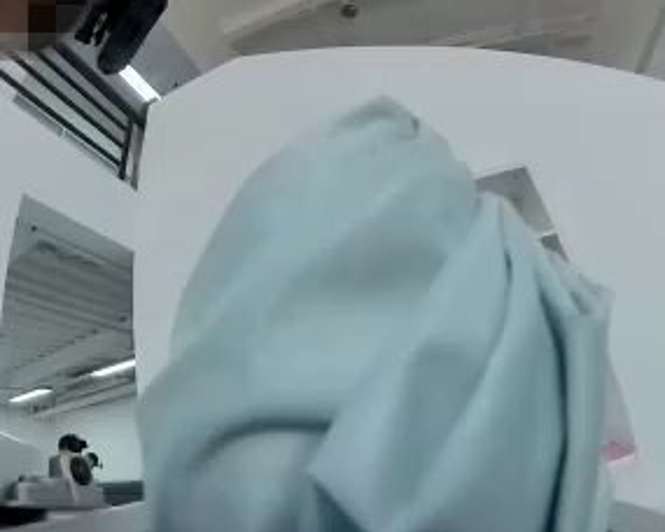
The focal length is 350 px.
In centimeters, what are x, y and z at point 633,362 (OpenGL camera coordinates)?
(114.8, -35.7, -101.8)

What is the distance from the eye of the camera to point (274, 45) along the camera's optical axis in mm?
4199

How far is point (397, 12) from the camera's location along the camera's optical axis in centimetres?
404.8

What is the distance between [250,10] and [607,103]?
444.1 centimetres

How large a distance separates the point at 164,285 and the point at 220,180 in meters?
0.653

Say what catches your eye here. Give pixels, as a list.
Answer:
- umbrella (369, 393)

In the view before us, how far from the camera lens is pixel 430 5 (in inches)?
158.56

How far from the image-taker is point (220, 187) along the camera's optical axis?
1.977 metres

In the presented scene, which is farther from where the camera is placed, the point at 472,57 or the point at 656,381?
the point at 472,57

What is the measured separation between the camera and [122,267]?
218.3 centimetres

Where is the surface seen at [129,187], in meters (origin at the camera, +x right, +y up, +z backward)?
(-1.282, 0.502, -2.131)

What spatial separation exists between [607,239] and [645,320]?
15.06 inches

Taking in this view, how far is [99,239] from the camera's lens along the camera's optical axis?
1851 mm

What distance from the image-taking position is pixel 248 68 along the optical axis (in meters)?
2.320

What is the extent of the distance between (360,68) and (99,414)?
14.711 feet

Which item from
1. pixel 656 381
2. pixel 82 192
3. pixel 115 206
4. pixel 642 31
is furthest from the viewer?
pixel 642 31

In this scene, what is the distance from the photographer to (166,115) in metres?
2.439

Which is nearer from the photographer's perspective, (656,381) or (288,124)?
(656,381)
